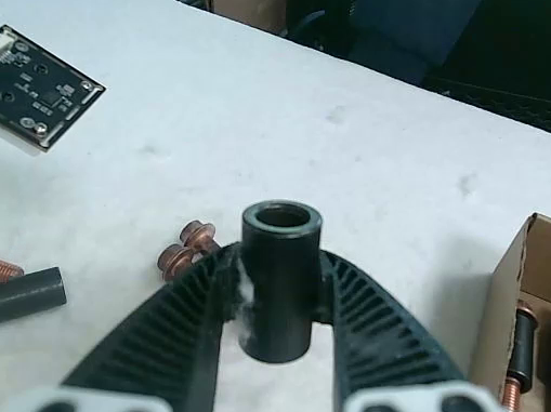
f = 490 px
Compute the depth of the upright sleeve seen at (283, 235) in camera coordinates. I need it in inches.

around 4.6 inches

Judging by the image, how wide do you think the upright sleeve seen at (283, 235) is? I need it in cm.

around 2.1 centimetres

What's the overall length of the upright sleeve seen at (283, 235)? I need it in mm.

around 43 millimetres

